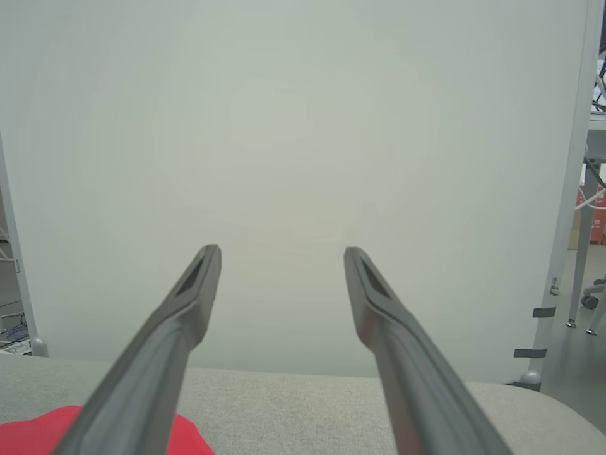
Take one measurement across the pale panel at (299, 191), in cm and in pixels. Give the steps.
Actual size ≈ 120.4 cm
Edge pixels: (10, 191), (574, 191)
Size in the image = 574 - 10 = 564 px
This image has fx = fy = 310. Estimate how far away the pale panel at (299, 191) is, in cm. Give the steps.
Depth = focal length * actual size / size in the image = 310 * 120.4 / 564 = 66.2 cm
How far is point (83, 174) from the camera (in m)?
0.687
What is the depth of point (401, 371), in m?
0.066
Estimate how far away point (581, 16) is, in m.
0.502
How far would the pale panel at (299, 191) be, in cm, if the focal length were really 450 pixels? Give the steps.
Depth = focal length * actual size / size in the image = 450 * 120.4 / 564 = 96.1 cm
